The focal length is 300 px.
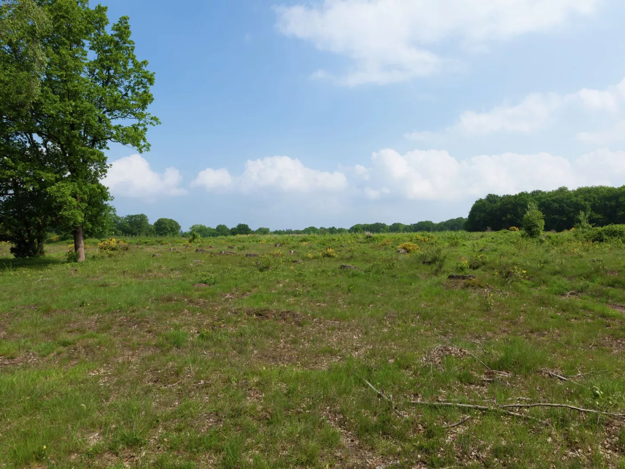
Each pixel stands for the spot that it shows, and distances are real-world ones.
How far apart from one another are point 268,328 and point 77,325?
23.9ft

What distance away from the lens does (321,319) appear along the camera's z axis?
1258cm

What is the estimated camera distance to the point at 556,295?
14458mm

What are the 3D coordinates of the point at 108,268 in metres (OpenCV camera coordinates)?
(-14.82, 2.47, 22.81)

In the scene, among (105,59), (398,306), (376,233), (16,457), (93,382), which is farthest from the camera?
(376,233)

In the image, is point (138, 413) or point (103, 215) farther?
point (103, 215)

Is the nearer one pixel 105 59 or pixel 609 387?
pixel 609 387

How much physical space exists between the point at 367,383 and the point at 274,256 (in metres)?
19.9

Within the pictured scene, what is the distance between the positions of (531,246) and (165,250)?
3620 cm

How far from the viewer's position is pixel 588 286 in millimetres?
14870

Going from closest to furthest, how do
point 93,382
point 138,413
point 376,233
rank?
point 138,413
point 93,382
point 376,233

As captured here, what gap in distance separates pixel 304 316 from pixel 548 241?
2544 cm

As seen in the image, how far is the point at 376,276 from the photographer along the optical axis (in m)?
19.1

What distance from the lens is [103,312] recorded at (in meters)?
13.4

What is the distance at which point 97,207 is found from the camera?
27.3 m

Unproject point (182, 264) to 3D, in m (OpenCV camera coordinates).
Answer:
(-10.26, 2.42, 24.52)

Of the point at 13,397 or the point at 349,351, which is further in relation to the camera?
the point at 349,351

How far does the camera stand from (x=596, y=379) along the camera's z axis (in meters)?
6.96

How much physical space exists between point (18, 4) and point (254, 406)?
2551cm

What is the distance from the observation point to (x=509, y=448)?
501 centimetres

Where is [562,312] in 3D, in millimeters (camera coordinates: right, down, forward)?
(10794, 3366, 12394)

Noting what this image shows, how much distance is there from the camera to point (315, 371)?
26.4ft

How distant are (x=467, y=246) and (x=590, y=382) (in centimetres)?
2285
